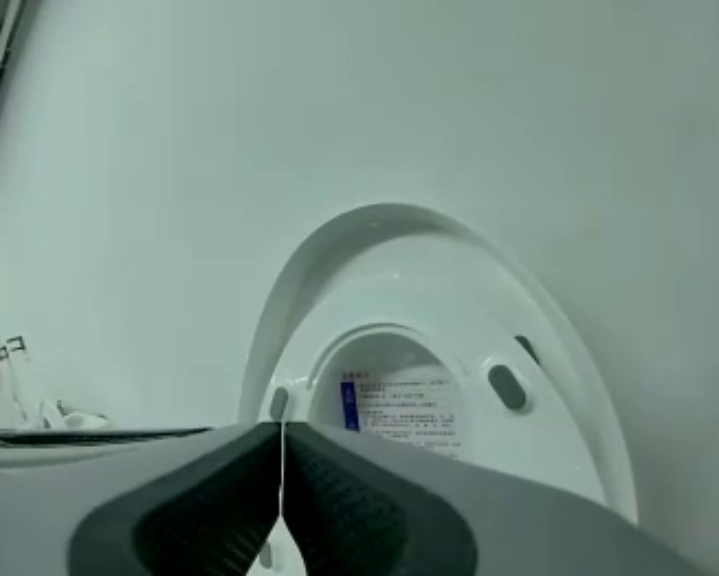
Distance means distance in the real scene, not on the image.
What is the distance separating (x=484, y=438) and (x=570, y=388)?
9.7 centimetres

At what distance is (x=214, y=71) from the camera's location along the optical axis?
0.431 meters

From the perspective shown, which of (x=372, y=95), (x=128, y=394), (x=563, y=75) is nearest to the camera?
(x=563, y=75)

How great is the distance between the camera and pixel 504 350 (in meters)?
0.319

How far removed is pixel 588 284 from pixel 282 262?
354 millimetres

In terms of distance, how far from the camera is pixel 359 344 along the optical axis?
0.383m

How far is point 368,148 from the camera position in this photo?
0.369 meters

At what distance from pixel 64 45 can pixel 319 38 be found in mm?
1026

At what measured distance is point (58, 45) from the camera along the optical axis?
2.159 ft

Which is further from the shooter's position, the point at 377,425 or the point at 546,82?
the point at 377,425

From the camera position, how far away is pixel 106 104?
562mm

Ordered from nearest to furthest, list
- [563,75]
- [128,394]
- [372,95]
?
1. [563,75]
2. [372,95]
3. [128,394]

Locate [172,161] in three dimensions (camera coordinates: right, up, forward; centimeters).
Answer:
(-32.0, 22.3, 49.3)

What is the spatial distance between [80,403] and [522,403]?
4.061 ft

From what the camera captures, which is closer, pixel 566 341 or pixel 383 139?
pixel 566 341

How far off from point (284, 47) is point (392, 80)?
170 millimetres

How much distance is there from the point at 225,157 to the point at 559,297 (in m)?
0.466

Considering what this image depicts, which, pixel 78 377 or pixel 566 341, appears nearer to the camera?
pixel 566 341

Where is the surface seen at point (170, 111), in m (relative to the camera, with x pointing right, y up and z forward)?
(-0.326, 0.319, 0.480)

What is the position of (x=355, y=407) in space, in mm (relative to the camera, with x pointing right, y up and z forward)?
(-2, -141, 383)

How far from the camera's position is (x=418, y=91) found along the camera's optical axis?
0.336m

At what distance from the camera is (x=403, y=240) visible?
0.365m

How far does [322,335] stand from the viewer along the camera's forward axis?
39.8 cm
